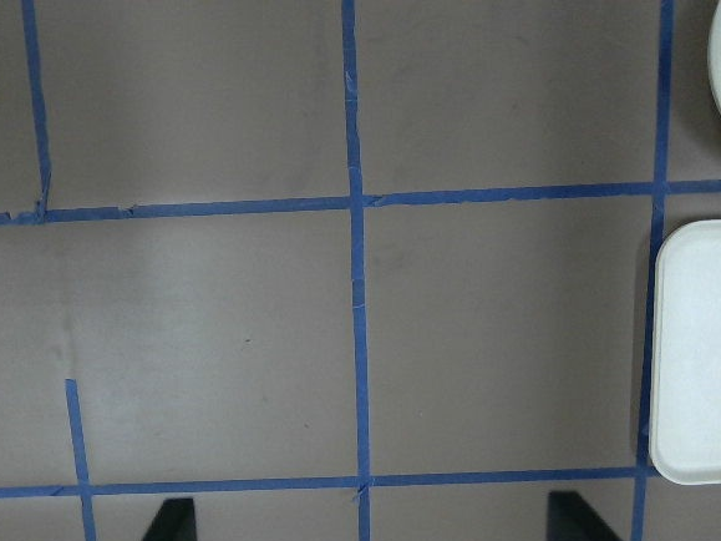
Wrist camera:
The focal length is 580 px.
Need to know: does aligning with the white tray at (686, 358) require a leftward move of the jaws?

No.

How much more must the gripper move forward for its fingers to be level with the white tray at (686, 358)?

0.318 metres.

